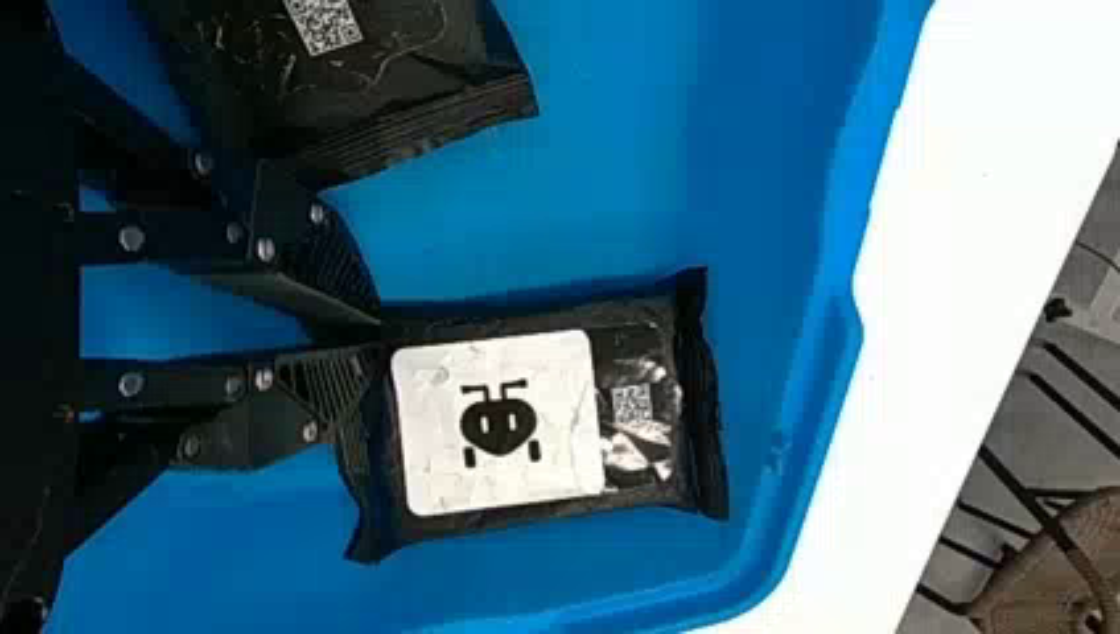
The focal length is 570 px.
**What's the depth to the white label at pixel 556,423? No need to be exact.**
Depth: 19 centimetres.

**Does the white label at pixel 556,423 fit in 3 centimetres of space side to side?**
No

